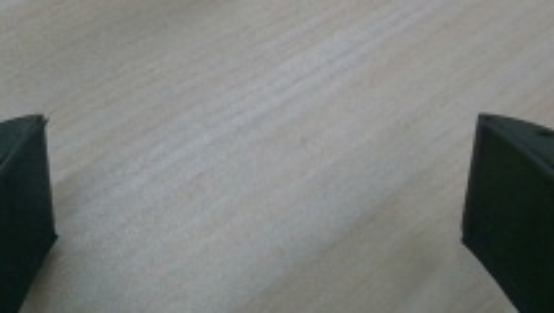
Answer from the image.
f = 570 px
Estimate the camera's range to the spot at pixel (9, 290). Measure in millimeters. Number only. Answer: 76
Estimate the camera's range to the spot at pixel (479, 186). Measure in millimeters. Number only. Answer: 90
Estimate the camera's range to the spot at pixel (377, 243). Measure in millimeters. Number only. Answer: 116
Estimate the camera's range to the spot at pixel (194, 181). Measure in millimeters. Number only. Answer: 114
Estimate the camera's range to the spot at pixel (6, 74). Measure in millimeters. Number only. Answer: 115
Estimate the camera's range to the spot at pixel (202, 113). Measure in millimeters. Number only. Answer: 120
